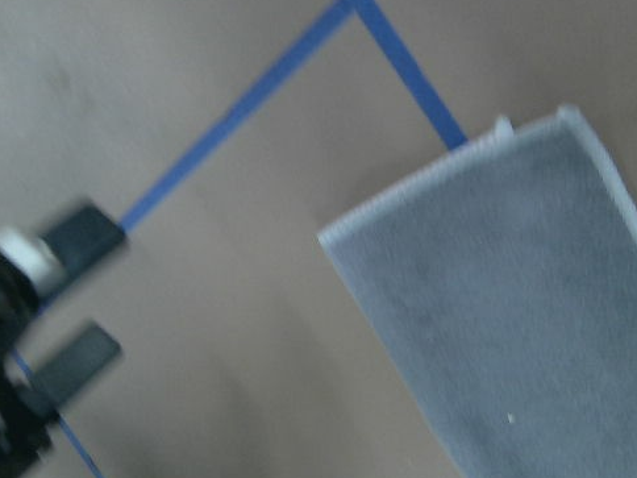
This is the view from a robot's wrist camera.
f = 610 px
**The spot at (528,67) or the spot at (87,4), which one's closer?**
The spot at (528,67) is the nearer one.

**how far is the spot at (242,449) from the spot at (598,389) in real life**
Around 22.7 centimeters.

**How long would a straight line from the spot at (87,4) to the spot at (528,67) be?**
Around 24.3 centimeters.

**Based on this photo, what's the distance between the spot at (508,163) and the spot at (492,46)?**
Roughly 4.9 centimeters in a straight line.

